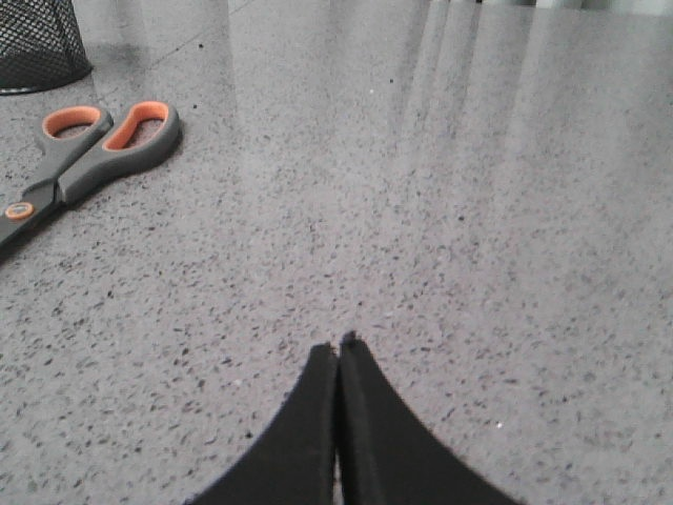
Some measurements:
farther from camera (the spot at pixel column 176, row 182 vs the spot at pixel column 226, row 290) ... The spot at pixel column 176, row 182.
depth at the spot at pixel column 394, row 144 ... 30.4 centimetres.
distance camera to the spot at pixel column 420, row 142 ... 30.7 centimetres.
